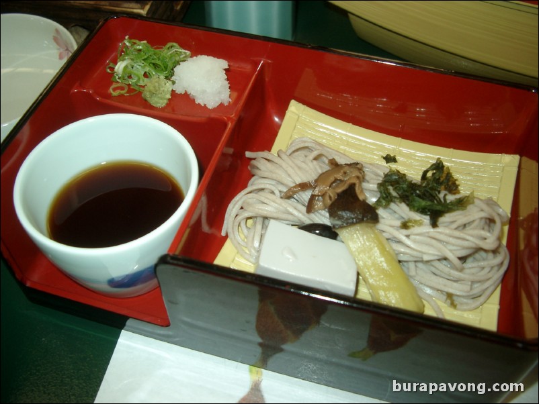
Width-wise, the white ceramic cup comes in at 77 mm.
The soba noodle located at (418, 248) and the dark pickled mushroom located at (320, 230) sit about 46 mm from each other.
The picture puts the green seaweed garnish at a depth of 288 mm.
